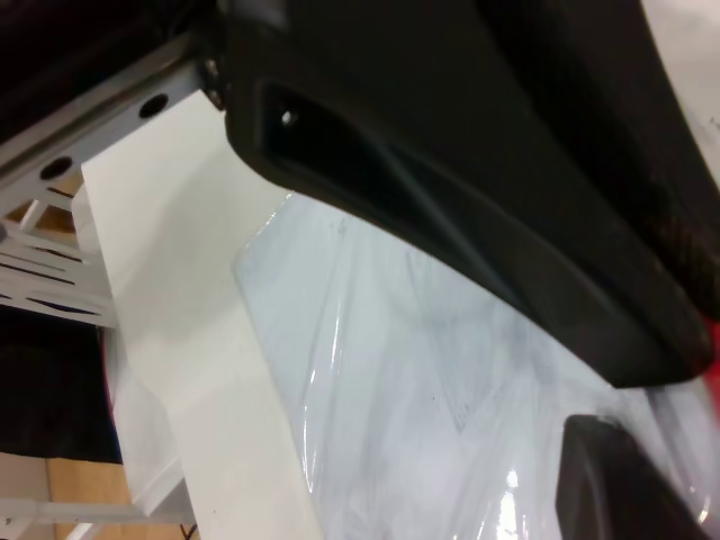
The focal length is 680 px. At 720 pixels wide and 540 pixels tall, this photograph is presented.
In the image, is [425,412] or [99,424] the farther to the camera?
[99,424]

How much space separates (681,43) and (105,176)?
46.5cm

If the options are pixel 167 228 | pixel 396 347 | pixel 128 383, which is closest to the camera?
pixel 396 347

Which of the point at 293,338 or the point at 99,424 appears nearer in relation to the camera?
the point at 293,338

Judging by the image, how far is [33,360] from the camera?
1.044 metres

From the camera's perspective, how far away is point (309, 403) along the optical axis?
33.8 cm

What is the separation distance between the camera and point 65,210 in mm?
1507

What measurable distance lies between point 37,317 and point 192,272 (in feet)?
2.371

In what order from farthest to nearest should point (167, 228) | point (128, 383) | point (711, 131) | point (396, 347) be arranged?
1. point (128, 383)
2. point (167, 228)
3. point (396, 347)
4. point (711, 131)

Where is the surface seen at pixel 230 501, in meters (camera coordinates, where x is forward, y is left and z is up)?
(0.362, 0.065, -0.119)

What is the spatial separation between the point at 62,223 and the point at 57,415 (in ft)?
1.988

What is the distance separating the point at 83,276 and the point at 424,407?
101.2cm

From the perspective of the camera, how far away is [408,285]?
1.012 feet

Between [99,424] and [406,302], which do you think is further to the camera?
[99,424]

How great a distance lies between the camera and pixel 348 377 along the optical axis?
323 mm

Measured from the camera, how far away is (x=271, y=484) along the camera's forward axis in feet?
1.126

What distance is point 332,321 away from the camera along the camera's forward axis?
339mm

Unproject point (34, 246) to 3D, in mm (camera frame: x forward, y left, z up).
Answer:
(1163, 538, 49)

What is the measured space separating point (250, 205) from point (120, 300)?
153 millimetres

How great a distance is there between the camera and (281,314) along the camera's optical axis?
0.368m

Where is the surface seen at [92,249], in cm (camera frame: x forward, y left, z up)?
(127.0, 48.1, 4.9)

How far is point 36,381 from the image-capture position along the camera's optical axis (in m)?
1.041

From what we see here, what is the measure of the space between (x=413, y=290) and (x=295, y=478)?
110mm
